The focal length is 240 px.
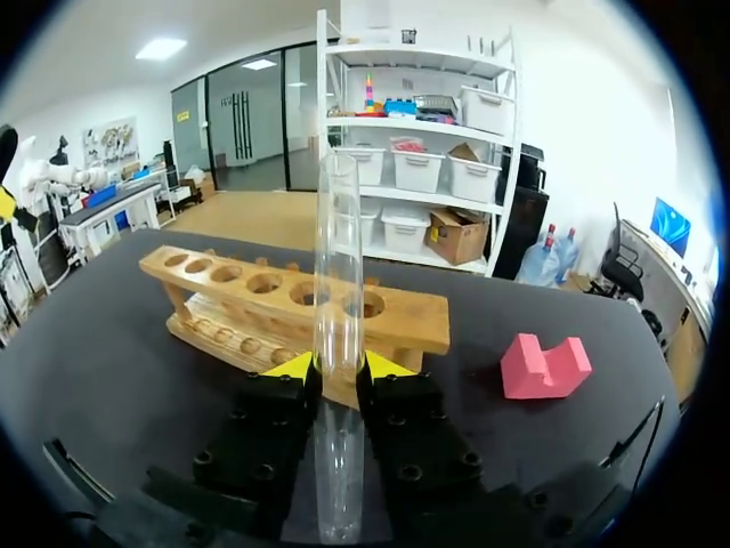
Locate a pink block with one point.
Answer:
(546, 365)

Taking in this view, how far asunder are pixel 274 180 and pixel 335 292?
356.4 cm

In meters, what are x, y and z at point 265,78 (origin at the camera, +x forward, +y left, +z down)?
(2.434, 1.120, -2.569)

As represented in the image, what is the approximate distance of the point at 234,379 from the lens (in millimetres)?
165

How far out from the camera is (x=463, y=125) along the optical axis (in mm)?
1049

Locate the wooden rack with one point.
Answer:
(229, 280)

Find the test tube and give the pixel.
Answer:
[339, 263]

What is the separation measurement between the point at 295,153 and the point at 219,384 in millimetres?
3349

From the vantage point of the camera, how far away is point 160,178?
240.1 cm

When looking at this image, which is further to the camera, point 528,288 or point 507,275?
point 507,275

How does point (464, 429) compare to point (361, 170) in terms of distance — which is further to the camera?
point (361, 170)

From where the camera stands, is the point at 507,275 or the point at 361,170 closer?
the point at 361,170

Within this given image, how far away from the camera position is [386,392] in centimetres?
6.6

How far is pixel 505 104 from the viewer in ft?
2.697

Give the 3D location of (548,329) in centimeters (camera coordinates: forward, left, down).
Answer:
(19.9, -23.3, 7.4)

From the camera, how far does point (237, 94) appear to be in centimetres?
261.5

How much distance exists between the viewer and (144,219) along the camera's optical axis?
254.5cm

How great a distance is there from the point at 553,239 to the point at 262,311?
64.81 inches

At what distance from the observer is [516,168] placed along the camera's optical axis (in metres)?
1.010

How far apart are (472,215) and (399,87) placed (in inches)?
40.76
